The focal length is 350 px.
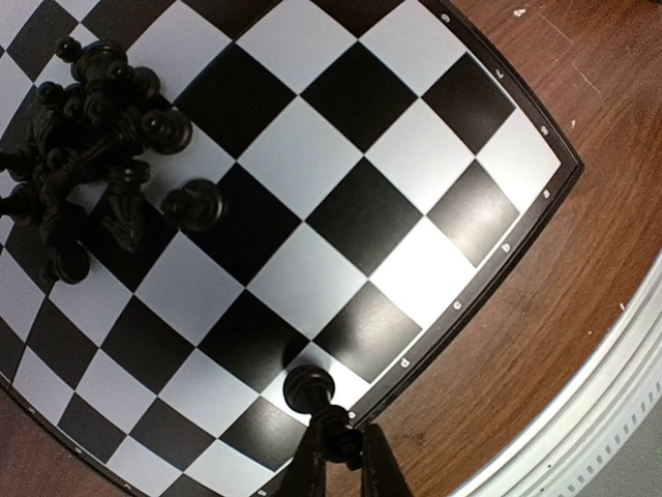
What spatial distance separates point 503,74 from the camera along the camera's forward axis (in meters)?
0.121

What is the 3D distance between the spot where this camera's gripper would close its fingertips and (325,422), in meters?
0.008

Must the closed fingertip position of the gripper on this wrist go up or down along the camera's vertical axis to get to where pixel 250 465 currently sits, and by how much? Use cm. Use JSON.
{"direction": "down", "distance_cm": 4.0}

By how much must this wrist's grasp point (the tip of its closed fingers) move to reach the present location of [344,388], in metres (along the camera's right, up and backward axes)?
(0.001, 0.001, -0.041)

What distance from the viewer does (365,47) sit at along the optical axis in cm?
11.2

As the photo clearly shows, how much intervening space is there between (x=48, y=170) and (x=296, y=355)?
11.2cm

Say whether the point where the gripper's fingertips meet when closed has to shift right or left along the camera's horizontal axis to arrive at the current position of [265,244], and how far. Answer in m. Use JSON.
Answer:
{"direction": "left", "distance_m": 0.027}

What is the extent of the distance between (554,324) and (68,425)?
0.847ft

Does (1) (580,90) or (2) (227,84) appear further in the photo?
(1) (580,90)

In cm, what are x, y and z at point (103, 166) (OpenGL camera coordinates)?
(-7.5, 2.9, -9.0)

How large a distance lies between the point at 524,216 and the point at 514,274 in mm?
35

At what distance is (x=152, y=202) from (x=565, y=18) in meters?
0.225

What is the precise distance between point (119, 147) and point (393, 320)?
115 millimetres

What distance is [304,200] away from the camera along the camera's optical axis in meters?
0.119

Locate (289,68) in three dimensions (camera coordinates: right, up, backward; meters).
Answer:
(-0.018, 0.067, -0.110)

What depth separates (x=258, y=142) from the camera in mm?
113

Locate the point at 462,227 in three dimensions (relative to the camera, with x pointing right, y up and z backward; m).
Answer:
(0.047, 0.012, -0.129)

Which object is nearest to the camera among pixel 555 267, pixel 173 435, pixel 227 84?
pixel 227 84

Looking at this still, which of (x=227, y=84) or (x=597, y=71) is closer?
(x=227, y=84)

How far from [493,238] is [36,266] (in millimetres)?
190

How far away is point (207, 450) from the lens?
0.132m

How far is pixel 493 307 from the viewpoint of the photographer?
156 millimetres

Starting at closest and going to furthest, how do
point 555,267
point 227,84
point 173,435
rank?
point 227,84
point 173,435
point 555,267

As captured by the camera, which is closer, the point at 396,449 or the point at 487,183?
the point at 487,183

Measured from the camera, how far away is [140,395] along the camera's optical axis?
12.3 cm

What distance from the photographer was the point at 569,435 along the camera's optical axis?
18.5cm

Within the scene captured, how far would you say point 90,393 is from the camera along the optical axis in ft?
0.394
